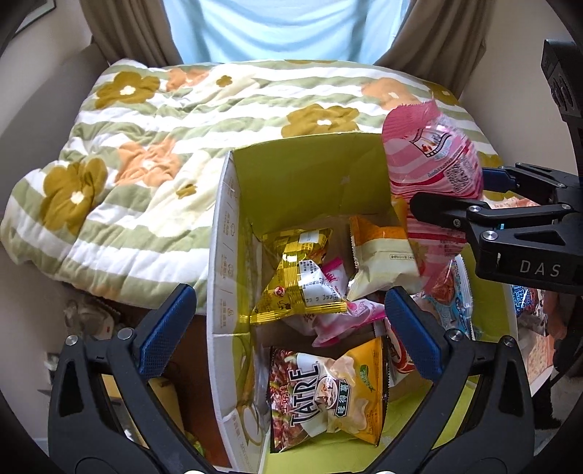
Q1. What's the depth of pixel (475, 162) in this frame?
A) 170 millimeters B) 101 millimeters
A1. B

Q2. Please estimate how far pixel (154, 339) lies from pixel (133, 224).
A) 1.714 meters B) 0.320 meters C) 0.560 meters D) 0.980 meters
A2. C

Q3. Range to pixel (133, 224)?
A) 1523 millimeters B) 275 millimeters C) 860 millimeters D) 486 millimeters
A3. D

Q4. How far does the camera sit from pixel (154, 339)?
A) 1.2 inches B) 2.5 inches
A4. B

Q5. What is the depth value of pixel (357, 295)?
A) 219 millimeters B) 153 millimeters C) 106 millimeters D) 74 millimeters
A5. A

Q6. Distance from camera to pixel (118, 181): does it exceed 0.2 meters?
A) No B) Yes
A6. B

